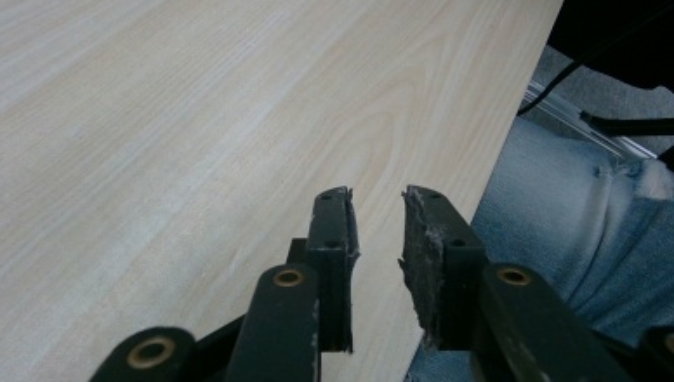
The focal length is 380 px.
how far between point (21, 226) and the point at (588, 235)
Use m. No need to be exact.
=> 0.33 metres
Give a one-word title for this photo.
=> Gripper
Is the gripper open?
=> Yes, its fingers are apart.
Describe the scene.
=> A black two-fingered gripper with worn, ragged inner pads is held open over a pale wood-grain tabletop. Beyond the table's edge on the right, someone's blue jeans are visible, along with a dark cable and a grey floor.
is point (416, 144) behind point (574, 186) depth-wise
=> no
